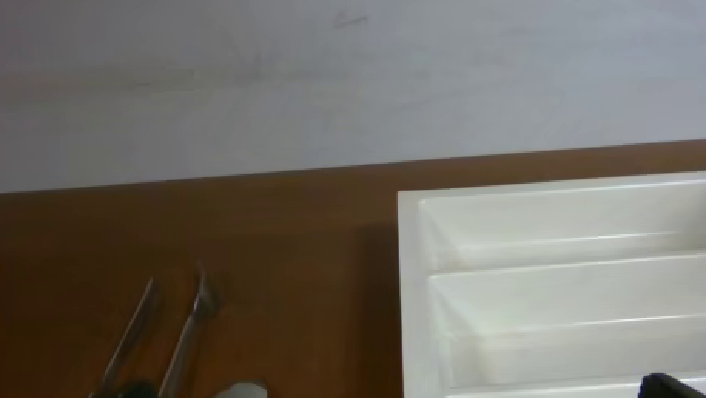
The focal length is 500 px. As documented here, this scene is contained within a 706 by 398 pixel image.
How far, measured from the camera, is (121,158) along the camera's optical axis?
655 millimetres

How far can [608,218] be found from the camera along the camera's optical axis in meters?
0.419

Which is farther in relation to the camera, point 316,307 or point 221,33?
point 221,33

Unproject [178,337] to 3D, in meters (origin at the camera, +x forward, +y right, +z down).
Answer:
(0.384, -0.130, 0.104)

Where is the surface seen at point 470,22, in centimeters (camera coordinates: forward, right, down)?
(56.0, 13.3, -19.7)

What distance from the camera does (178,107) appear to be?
62.3cm

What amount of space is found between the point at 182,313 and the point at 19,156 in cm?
40.1

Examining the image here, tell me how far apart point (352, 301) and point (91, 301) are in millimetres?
225

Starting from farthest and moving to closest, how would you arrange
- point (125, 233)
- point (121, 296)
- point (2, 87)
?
1. point (2, 87)
2. point (125, 233)
3. point (121, 296)

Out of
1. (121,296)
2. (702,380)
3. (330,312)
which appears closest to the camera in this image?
(702,380)

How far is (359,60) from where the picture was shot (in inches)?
23.11

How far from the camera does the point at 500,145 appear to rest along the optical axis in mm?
615

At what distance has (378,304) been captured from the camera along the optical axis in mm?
387

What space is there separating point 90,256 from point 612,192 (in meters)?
0.491

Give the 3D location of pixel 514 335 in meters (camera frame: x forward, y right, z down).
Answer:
(0.335, 0.113, 0.095)

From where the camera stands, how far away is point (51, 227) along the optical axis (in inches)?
22.83

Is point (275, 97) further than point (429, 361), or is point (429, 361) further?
point (275, 97)

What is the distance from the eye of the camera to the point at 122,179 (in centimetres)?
66.7

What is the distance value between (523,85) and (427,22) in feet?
0.442

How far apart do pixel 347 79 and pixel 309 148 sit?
0.098 m

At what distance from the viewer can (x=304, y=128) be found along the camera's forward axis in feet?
2.047

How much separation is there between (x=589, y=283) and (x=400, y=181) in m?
0.289

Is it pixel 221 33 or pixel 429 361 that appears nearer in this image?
pixel 429 361
